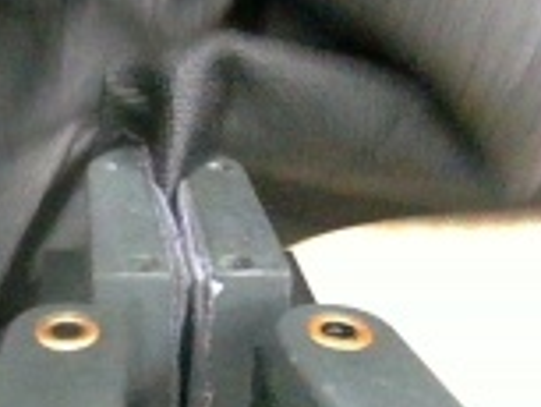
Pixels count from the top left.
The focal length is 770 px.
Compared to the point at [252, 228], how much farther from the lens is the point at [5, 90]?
Estimated 2.4 cm.
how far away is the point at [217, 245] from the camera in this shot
About 8.4 cm from the camera.
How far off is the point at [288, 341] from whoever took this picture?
Roughly 7.1 cm from the viewpoint.
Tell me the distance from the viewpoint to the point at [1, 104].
Depth: 11.2 cm.
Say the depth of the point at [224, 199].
9.6 cm.
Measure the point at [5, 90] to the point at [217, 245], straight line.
I'd say 5.0 cm.
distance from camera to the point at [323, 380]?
It's roughly 6.7 cm from the lens.
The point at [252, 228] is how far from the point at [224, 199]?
The distance is about 0.8 cm.
